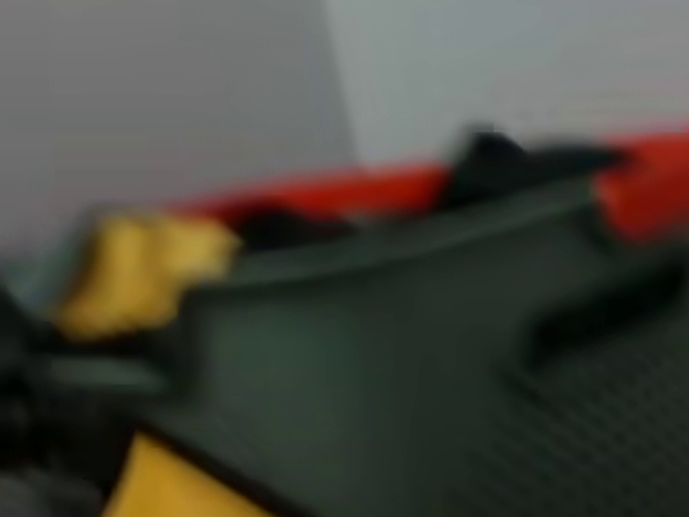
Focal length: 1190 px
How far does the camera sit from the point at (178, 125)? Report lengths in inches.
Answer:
31.1 in, roughly.
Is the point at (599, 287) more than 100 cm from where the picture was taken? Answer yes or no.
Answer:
no
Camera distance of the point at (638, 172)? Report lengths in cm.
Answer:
It's about 45.3 cm away.
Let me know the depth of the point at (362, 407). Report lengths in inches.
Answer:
I'd estimate 15.5 in.
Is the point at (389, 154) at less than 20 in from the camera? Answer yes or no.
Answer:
no
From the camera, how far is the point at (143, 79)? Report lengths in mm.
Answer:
Roughly 780 mm.
